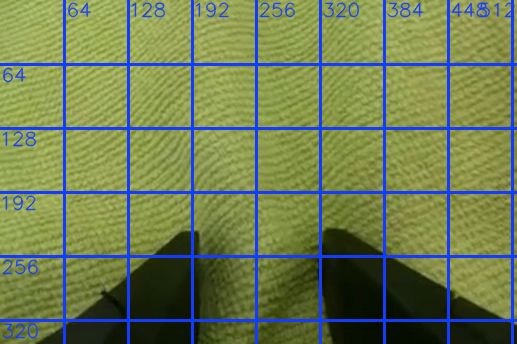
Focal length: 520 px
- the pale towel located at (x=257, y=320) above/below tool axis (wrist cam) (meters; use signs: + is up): -0.01
